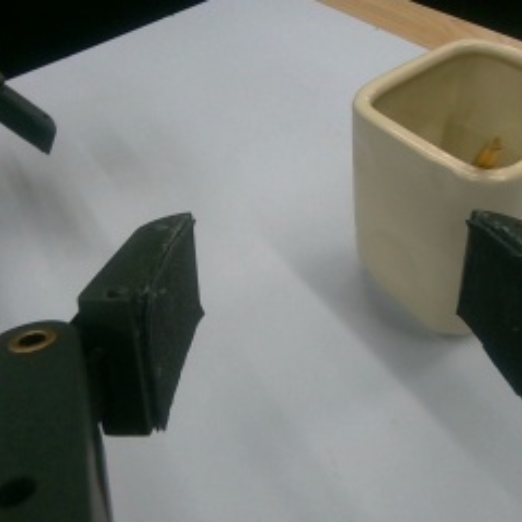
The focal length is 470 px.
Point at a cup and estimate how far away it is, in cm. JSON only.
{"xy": [477, 172], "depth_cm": 15.9}
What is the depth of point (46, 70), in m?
0.47
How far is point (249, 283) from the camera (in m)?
0.28
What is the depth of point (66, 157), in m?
0.38
